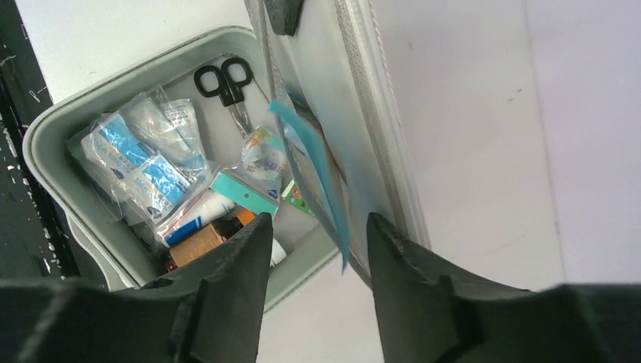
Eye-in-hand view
Measured from the camera, the closer of pixel (x=15, y=268) and pixel (x=392, y=252) is pixel (x=392, y=252).
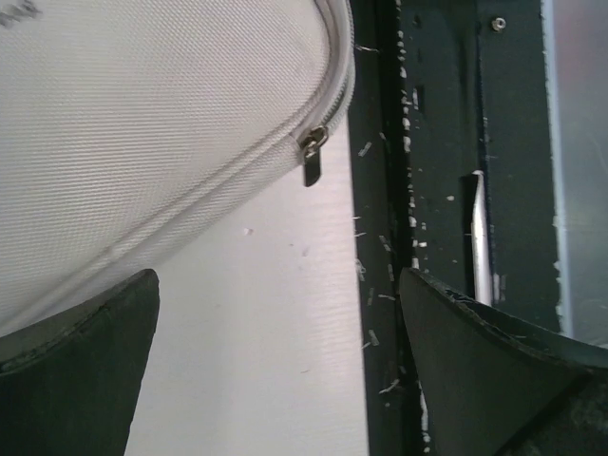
Measured from the camera, the closer of pixel (x=271, y=205) and pixel (x=58, y=352) is pixel (x=58, y=352).
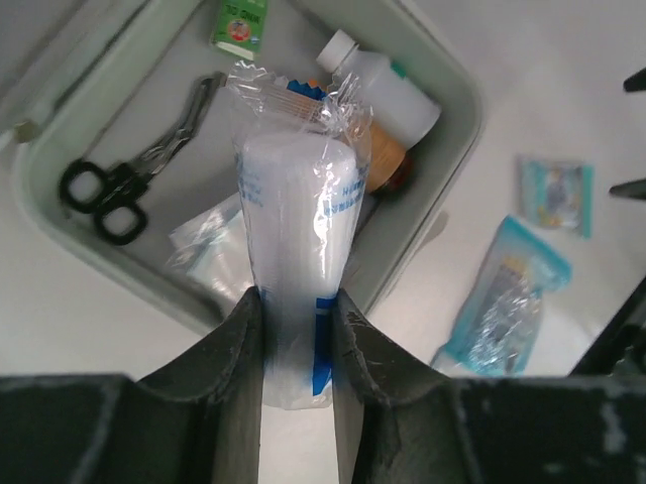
Measured from the camera, the closer of pixel (x=340, y=390) and pixel (x=628, y=125) is pixel (x=340, y=390).
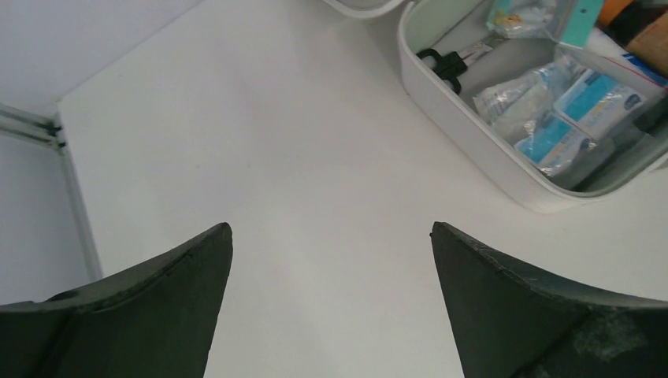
Measured from the camera, the closer of pixel (x=240, y=232) and pixel (x=113, y=135) is pixel (x=240, y=232).
